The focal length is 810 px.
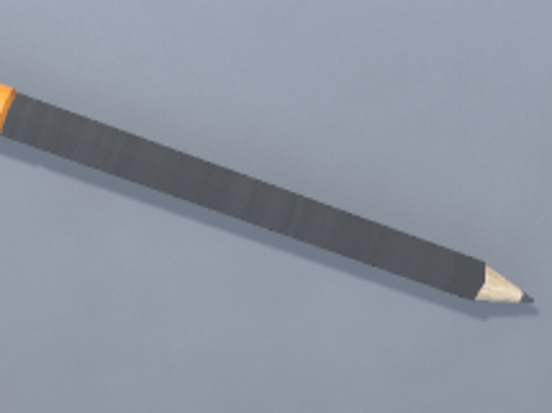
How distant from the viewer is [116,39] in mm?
147

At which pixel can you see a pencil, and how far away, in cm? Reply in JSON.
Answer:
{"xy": [214, 185], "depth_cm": 15.2}

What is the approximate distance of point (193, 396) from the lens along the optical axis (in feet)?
0.617

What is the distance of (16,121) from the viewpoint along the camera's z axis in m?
0.145

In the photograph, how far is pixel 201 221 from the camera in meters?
0.166

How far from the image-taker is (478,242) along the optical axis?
169 millimetres

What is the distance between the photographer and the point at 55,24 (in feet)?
0.478
